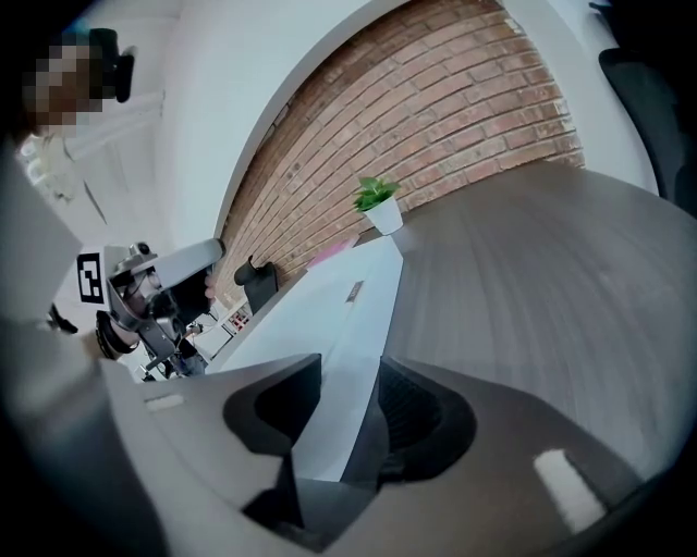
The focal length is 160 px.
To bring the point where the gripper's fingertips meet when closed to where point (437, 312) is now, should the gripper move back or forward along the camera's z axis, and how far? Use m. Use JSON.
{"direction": "forward", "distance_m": 0.054}

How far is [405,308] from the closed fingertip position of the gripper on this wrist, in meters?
0.117

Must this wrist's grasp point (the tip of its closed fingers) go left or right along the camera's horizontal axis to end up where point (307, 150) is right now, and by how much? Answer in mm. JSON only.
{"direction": "left", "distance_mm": 184}

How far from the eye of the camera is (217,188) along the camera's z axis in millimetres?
805

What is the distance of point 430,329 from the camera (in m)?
0.150

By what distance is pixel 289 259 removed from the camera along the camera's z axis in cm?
112.5

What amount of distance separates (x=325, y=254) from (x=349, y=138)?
482mm

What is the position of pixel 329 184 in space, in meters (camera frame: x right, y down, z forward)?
(-0.097, -0.405, 0.669)

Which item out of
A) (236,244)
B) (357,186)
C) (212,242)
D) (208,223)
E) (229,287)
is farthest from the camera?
(229,287)

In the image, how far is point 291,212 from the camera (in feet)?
2.815

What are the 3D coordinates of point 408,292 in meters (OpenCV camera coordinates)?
(0.079, 0.023, 0.217)

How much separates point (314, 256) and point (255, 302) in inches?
29.05

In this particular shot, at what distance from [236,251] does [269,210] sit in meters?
0.857

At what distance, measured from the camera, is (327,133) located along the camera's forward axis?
52.9cm

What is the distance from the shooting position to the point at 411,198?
0.566 metres

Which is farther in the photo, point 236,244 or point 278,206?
point 236,244

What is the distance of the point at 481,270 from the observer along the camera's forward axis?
6.45 inches

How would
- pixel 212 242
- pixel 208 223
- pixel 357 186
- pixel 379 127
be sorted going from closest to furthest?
pixel 212 242
pixel 379 127
pixel 357 186
pixel 208 223

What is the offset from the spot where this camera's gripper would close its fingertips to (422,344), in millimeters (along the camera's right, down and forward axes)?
(74, 12, 36)

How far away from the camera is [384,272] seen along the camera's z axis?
19.0 centimetres

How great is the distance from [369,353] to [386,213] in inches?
16.53

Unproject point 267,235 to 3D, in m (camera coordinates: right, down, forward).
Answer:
(-0.597, -0.286, 1.076)

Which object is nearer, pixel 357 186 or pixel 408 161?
pixel 408 161

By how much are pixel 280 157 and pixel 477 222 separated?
0.865 metres

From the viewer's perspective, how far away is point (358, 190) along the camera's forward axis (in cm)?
63.6

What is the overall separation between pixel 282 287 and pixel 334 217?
44.7 cm

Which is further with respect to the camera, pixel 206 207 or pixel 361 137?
pixel 206 207
